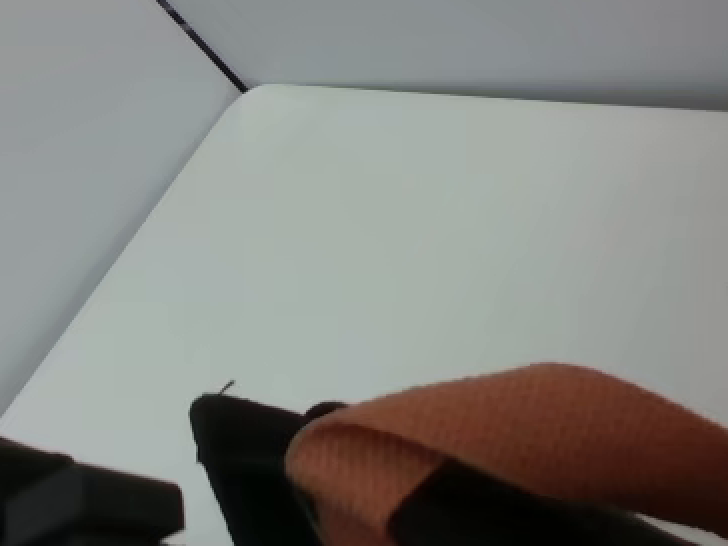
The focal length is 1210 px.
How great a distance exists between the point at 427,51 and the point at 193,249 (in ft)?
0.59

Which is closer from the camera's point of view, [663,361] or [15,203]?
[663,361]

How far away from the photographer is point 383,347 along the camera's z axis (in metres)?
0.55

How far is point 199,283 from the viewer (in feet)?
2.20

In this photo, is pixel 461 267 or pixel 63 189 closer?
pixel 461 267

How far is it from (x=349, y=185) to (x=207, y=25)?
0.17m

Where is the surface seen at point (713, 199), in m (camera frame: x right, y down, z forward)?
(0.138, -0.029, 0.493)

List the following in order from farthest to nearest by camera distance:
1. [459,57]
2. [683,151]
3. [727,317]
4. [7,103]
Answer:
[7,103] → [459,57] → [683,151] → [727,317]

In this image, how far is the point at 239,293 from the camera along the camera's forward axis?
0.64 meters

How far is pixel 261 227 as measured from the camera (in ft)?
2.20

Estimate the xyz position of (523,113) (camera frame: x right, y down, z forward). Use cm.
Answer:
(7.7, -7.8, 59.9)

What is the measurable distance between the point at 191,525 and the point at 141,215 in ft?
0.89

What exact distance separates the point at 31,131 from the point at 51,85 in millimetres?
30

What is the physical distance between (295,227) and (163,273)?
0.321 ft

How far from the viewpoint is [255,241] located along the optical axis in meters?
0.67

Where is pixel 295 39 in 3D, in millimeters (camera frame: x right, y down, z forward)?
(-40, -136, 701)

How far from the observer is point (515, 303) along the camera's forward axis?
52.0cm

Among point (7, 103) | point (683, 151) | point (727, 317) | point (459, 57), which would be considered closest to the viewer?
point (727, 317)

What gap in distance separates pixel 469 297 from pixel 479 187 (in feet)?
0.23

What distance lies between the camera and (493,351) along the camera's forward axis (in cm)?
51.0

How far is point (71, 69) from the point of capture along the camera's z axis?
0.72 meters

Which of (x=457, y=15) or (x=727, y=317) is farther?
(x=457, y=15)

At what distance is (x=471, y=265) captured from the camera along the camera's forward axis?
550mm
